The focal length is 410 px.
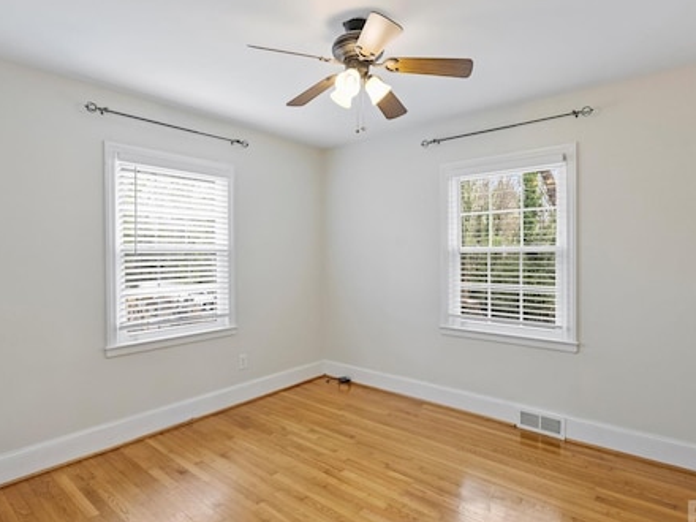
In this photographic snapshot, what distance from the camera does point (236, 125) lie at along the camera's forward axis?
3745mm

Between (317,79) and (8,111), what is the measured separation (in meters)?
1.94

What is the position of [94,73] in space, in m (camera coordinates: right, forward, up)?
(-1.69, 2.66, 1.25)

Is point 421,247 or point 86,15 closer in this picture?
point 86,15

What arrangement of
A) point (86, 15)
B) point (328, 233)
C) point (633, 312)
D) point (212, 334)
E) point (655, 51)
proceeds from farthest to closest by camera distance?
point (328, 233), point (212, 334), point (633, 312), point (655, 51), point (86, 15)

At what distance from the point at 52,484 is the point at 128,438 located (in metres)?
0.59

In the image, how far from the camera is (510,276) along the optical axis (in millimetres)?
3377

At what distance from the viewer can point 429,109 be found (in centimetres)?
339

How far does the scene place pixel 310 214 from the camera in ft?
14.9

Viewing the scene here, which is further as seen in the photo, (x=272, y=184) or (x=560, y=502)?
(x=272, y=184)

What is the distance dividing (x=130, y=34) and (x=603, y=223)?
3.26m

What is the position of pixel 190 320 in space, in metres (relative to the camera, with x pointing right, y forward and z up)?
(-1.34, 3.46, -0.50)

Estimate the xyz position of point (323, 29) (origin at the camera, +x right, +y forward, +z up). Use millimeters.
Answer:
(-131, 2132, 1232)

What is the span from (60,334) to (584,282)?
146 inches

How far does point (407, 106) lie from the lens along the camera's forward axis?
3306 millimetres

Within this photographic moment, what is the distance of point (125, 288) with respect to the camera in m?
3.05

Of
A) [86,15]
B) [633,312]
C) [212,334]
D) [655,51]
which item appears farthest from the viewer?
[212,334]

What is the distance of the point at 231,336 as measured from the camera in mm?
3786

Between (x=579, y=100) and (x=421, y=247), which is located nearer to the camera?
(x=579, y=100)

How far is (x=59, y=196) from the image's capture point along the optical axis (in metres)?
2.71

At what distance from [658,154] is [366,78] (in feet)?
6.72

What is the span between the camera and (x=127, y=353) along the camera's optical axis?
10.0ft

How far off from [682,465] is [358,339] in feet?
8.93
